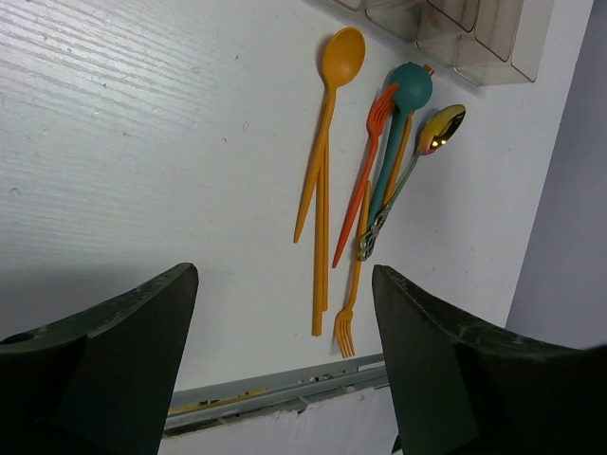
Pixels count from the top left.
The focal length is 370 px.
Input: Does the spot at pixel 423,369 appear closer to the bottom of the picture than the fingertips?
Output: yes
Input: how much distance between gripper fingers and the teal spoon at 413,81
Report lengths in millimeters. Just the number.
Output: 268
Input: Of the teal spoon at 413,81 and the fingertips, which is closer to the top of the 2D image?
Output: the teal spoon at 413,81
